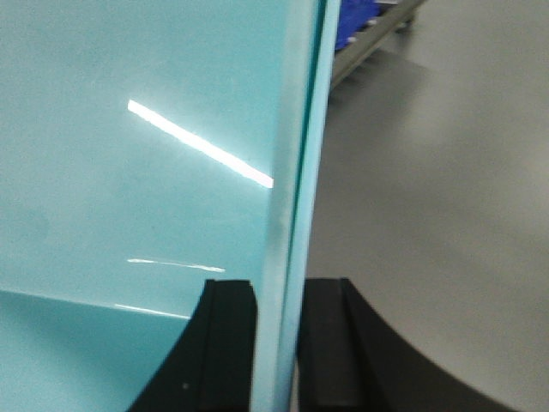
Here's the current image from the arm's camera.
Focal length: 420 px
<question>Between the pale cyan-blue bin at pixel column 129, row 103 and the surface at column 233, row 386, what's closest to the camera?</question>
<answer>The surface at column 233, row 386 is closest.</answer>
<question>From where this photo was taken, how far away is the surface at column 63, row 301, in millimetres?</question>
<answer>It's 217 millimetres away.</answer>
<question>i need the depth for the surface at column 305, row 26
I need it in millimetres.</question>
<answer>Estimated at 94 millimetres.</answer>
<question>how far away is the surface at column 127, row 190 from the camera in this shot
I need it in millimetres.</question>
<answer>That's 205 millimetres.</answer>
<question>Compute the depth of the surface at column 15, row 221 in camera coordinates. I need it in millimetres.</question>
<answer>It's 212 millimetres away.</answer>
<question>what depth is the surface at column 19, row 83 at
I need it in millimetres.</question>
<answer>It's 204 millimetres away.</answer>
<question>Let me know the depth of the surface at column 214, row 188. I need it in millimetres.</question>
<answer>202 millimetres from the camera.</answer>
